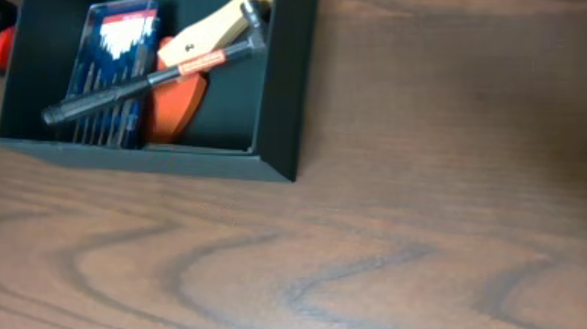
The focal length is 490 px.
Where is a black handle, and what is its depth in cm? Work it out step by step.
Location: (76, 106)
Opposite edges: (45, 118), (148, 83)
Apparent size = sqrt((148 - 45)**2 + (118 - 83)**2) = 109 px
Real size ~ 8.2 cm
Distance = focal length * real size / apparent size = 490 * 8.2 / 109 = 36.9 cm
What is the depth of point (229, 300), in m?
0.36
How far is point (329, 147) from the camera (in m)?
0.37
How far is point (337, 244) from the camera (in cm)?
35.7
